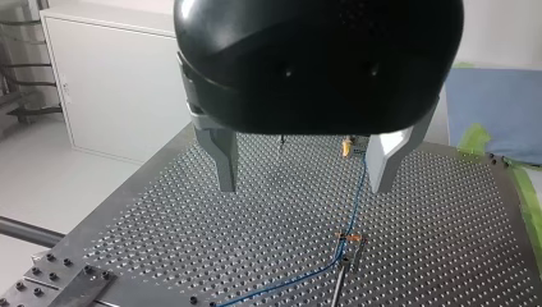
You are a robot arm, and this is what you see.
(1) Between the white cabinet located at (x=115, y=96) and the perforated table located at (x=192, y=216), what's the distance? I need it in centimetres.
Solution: 135.3 centimetres
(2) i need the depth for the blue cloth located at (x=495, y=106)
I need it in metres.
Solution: 1.199 metres
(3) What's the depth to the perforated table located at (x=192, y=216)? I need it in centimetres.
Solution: 71.9 centimetres
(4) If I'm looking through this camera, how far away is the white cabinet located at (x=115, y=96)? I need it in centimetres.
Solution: 185.3 centimetres
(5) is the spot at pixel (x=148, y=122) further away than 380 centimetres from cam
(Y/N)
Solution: N
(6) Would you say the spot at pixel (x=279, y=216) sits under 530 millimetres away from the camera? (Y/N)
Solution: N
